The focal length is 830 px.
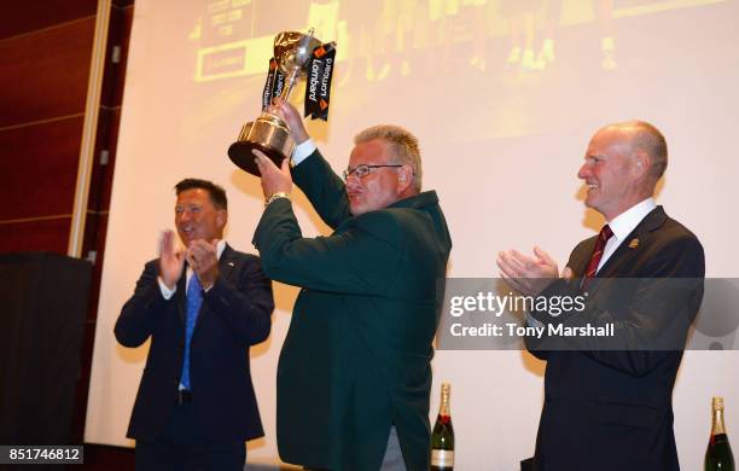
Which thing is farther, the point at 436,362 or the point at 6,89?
the point at 6,89

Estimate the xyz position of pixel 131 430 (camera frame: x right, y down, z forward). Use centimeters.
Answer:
(-75, 62, 263)

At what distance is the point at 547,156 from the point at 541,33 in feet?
1.66

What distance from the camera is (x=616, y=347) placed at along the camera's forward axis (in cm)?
180

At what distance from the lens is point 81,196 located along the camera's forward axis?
15.6 feet

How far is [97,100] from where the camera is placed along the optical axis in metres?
4.85

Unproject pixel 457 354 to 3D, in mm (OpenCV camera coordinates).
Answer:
(346, 470, 3291)

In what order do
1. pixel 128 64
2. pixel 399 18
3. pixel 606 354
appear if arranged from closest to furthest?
pixel 606 354 < pixel 399 18 < pixel 128 64

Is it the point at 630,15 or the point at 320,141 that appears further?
the point at 320,141

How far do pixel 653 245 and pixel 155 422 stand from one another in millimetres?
1575

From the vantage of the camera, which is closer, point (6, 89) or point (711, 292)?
point (711, 292)

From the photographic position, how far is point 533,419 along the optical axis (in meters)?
3.05

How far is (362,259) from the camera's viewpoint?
191 centimetres

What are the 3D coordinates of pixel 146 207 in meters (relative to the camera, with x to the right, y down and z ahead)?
(-1.20, -0.15, 4.48)

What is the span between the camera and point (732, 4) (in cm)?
292

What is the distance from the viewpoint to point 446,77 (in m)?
3.53

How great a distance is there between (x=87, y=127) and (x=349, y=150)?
1.88 metres

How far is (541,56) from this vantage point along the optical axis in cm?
328

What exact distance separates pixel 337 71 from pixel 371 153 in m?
1.86

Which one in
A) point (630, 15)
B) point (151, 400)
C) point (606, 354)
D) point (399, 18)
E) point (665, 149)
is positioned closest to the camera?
point (606, 354)

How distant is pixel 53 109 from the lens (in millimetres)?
5098

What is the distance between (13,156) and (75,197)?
0.79 m

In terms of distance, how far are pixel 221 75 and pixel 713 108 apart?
244 centimetres
